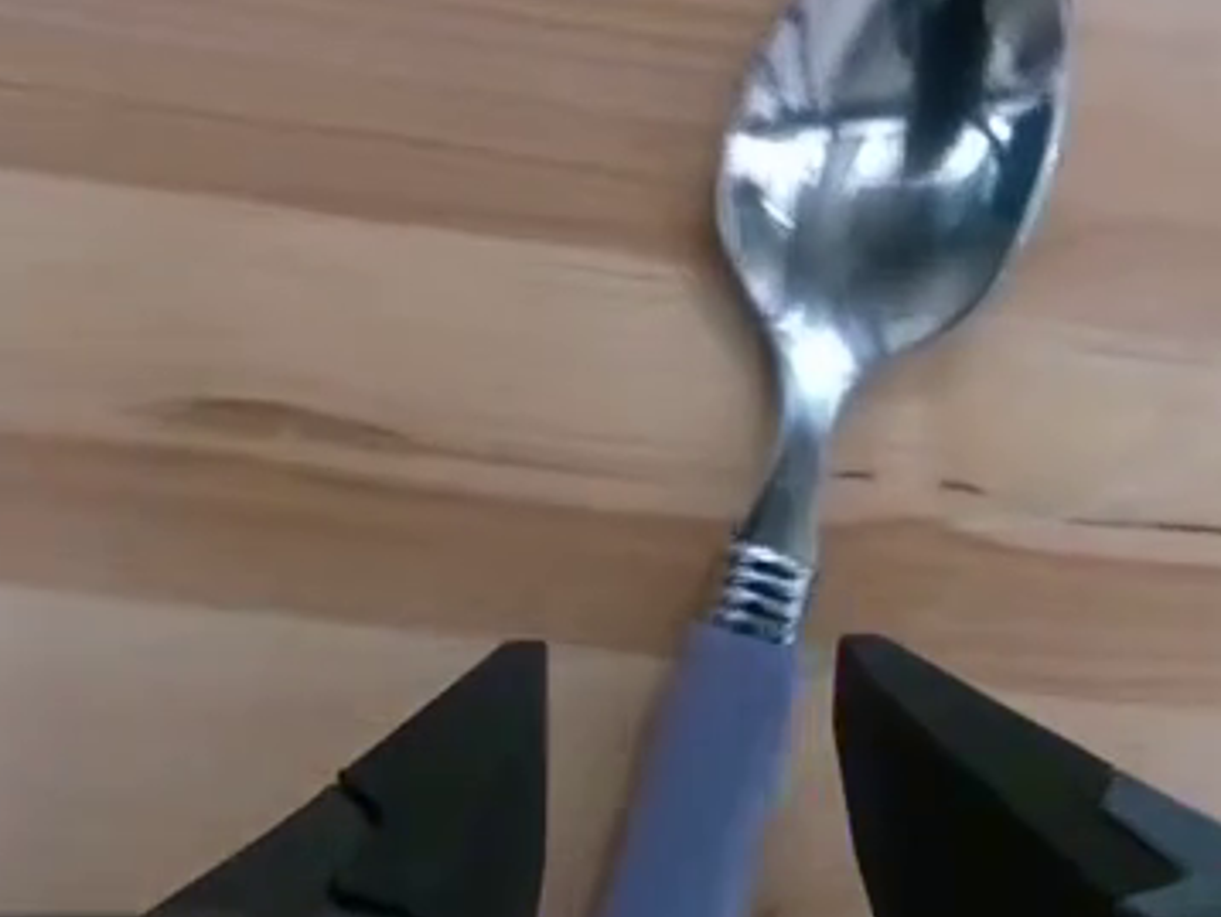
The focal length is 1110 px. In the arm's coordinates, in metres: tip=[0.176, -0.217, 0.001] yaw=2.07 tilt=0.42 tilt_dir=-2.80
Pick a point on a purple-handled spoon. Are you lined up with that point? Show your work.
Purple-handled spoon: pixel (796, 495)
Spot straight below the gripper: (680, 668)
Gap right in the image ≈ 0.013 m
Gap up in the image ≈ 0.019 m
Image right, in the arm's axes = (cos(yaw), sin(yaw)) = (cos(2.07), sin(2.07)) = (-0.479, 0.878)
Image up, in the arm's axes = (-sin(yaw), cos(yaw)) = (-0.878, -0.479)
Move = gap right × image right + gap up × image up = 0.013 × (-0.479, 0.878) + 0.019 × (-0.878, -0.479) = (-0.023, 0.002) m
Goal = tip + move = (0.176, -0.217) + (-0.023, 0.002) = (0.153, -0.215) m
Distance to move = √((-0.023)² + 0.002²) = 0.023 m
Lined up (within 0.02 m)? 0.023 ≥ 0.02, so no
